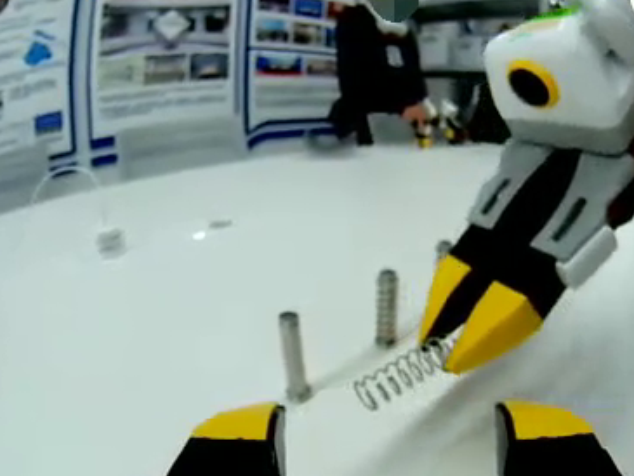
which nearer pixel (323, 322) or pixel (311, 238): Pixel (323, 322)
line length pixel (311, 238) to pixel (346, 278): 4.8 in
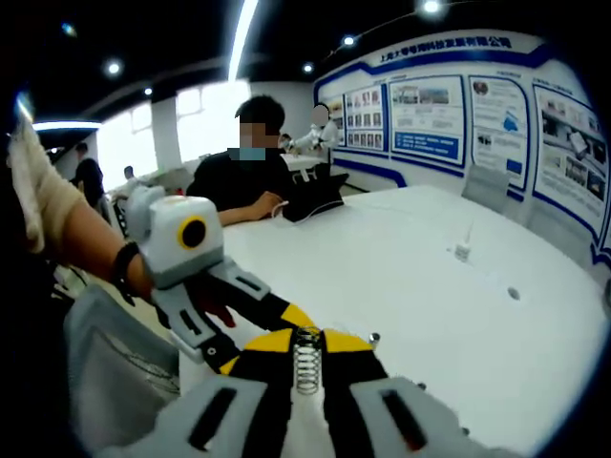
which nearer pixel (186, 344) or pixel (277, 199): Pixel (186, 344)
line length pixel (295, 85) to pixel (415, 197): 183.8 in
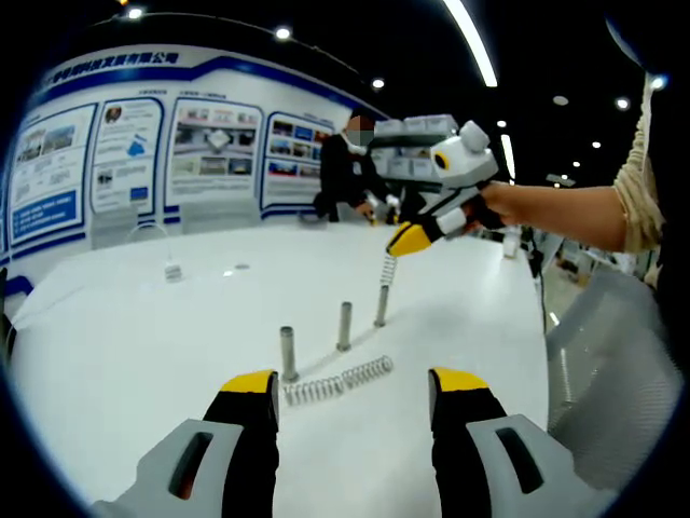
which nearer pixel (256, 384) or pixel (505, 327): Pixel (256, 384)
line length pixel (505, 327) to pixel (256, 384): 15.0 in
